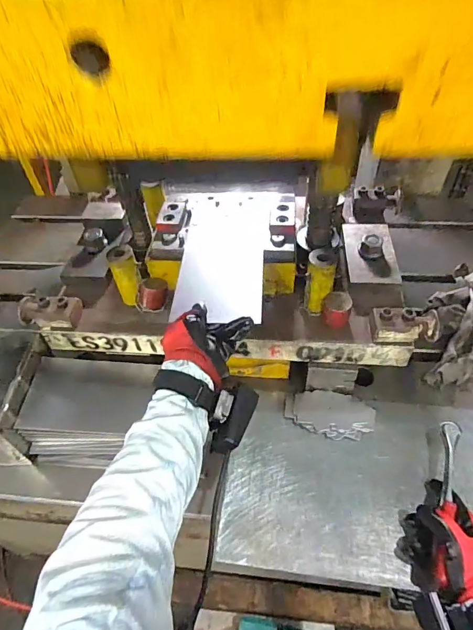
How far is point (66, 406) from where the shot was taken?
2.083ft

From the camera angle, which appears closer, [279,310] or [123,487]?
[123,487]

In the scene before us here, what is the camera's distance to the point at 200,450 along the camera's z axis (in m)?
0.384

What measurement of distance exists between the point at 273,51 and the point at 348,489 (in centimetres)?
55.5

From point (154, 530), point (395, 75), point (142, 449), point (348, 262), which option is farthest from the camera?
point (348, 262)

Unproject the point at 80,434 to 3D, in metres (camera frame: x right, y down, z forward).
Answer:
(-0.243, 0.186, 0.630)

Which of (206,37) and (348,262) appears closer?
(206,37)

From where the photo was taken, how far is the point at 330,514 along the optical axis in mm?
563

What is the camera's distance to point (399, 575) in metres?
0.509

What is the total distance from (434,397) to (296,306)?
281mm

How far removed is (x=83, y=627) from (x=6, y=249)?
1.080m

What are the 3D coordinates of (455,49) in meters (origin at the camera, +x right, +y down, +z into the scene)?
(0.110, -0.133, 0.202)

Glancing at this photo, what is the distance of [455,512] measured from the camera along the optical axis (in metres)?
0.496

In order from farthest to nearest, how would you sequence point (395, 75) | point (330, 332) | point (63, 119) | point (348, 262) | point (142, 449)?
point (348, 262)
point (330, 332)
point (142, 449)
point (63, 119)
point (395, 75)

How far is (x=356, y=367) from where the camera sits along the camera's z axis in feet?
2.041

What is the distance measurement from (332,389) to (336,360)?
0.218 feet

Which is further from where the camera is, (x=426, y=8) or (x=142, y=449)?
(x=142, y=449)

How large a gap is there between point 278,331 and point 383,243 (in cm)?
24.6

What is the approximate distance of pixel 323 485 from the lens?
586 millimetres

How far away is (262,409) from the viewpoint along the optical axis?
65.5cm

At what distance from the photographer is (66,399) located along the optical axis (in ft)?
2.095

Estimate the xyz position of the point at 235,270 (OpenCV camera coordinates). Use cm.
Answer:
(-0.1, -6.5, 58.6)

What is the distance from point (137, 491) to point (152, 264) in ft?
1.336
